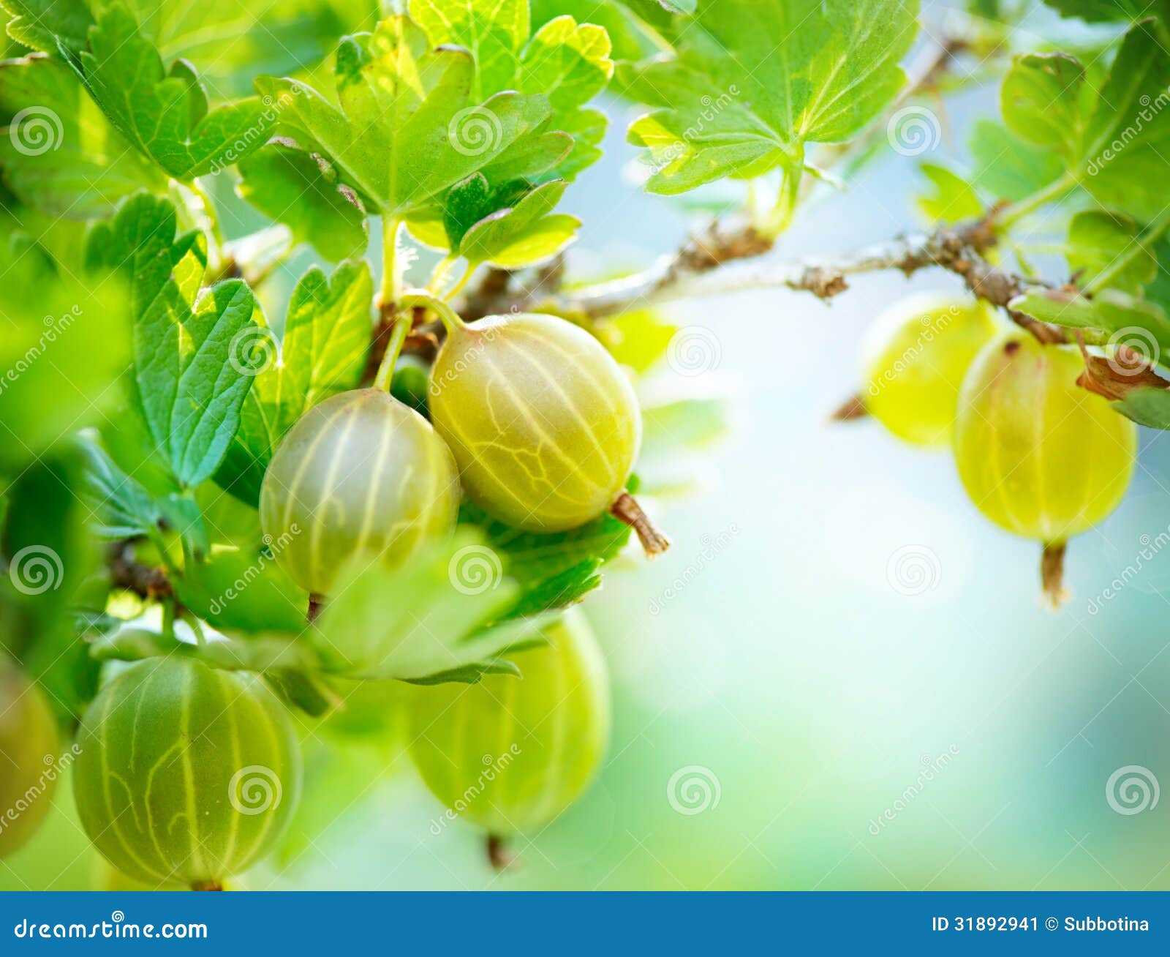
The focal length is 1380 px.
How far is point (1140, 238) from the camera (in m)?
0.136
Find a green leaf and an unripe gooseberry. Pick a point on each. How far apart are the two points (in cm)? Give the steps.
Green leaf: at (181, 336), depth ≈ 11.4 cm
Unripe gooseberry: at (1039, 447), depth ≈ 14.2 cm
Difference in the image plane ≈ 8.1 cm
Depth difference = 14.2 - 11.4 = 2.8 cm
Straight-line distance = √(difference in the image plane² + depth difference²) = √(8.1² + 2.8²) = 8.6 cm
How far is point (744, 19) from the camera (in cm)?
12.0
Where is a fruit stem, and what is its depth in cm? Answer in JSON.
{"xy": [393, 350], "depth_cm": 12.0}
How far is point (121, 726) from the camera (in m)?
0.119
